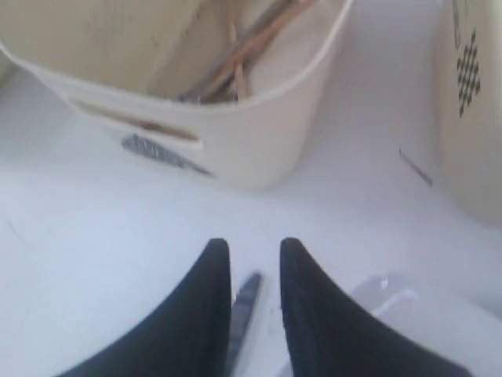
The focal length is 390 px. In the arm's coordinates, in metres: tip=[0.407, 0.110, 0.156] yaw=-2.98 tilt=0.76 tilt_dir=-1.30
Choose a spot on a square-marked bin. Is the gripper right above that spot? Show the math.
Square-marked bin: pixel (474, 141)
Going straight down, the gripper lands at: (270, 310)
Offset right in the picture ≈ 0.121 m
Offset up in the picture ≈ 0.091 m
Picture right, in the arm's axes = (cos(yaw), sin(yaw)) = (cos(-2.98), sin(-2.98)) = (-0.987, -0.161)
Picture up, in the arm's axes = (-sin(yaw), cos(yaw)) = (0.161, -0.987)
Move = offset right · picture right + offset up · picture up = 0.121 · (-0.987, -0.161) + 0.091 · (0.161, -0.987) = (-0.105, -0.109) m
Goal = tip + move = (0.407, 0.110) + (-0.105, -0.109) = (0.302, 0.001) m
Distance to move = √((-0.105)² + (-0.109)²) = 0.151 m
Lined up (within 0.02 m)? 0.151 ≥ 0.02, so no
